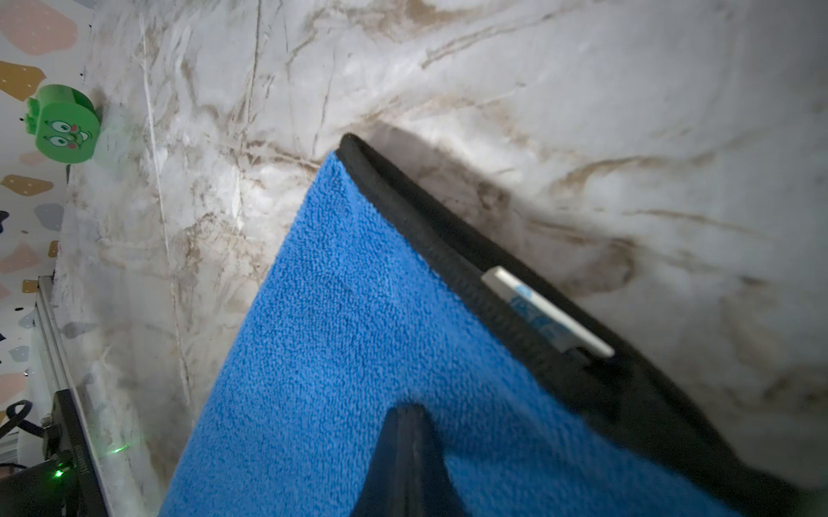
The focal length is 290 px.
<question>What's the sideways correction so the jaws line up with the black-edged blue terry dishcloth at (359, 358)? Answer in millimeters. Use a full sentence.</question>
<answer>Centering the tool tip on the black-edged blue terry dishcloth at (359, 358) calls for a sideways translation of 18 mm to the left.</answer>
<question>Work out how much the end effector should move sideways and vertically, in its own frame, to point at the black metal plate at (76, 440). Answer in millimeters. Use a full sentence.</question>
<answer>Aligning the claw with the black metal plate at (76, 440) in the gripper's frame takes 331 mm to the left and 194 mm down.</answer>
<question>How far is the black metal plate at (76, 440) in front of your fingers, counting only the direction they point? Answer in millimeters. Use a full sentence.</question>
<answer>Measured along the approach axis, the fingertips are short of the black metal plate at (76, 440) by 116 mm.</answer>
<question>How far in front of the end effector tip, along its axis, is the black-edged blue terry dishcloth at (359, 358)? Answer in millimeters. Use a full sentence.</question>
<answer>The fingertips would come level with the black-edged blue terry dishcloth at (359, 358) after a forward move of 15 mm.</answer>
